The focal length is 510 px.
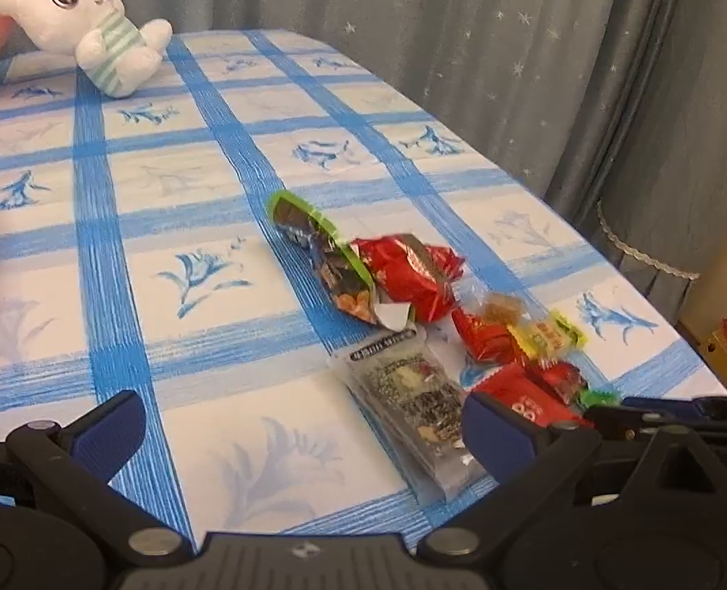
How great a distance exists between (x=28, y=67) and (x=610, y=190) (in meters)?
1.314

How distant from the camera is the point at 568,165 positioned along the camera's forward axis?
1281 millimetres

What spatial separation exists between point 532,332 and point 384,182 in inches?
6.74

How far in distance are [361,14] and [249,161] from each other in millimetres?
550

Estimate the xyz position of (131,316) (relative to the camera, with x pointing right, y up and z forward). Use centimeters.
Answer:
(-12.0, -1.2, 24.4)

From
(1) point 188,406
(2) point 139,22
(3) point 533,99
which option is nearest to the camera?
(1) point 188,406

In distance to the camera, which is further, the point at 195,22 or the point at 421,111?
the point at 195,22

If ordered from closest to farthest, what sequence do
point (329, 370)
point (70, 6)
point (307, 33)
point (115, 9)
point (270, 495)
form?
point (270, 495) → point (329, 370) → point (70, 6) → point (115, 9) → point (307, 33)

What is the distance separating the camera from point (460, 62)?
3.264ft

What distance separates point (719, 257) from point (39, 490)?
1.618m

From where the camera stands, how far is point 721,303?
49.54 inches

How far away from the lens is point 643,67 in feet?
3.464

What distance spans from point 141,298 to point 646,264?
1264 millimetres

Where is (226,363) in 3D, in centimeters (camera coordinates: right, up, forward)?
(-6.6, -3.3, 23.7)

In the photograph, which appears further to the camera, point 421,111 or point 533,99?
point 533,99

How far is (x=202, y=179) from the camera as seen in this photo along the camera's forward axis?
342 millimetres

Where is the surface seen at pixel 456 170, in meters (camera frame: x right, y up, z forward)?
(0.081, 0.105, 0.422)

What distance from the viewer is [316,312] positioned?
10.81 inches

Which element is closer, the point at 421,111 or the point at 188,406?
the point at 188,406

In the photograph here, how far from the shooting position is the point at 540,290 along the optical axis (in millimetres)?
326

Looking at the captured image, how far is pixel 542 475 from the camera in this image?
0.079m

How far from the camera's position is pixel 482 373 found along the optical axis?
26.4 cm

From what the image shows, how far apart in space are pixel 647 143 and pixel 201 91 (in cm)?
106.9
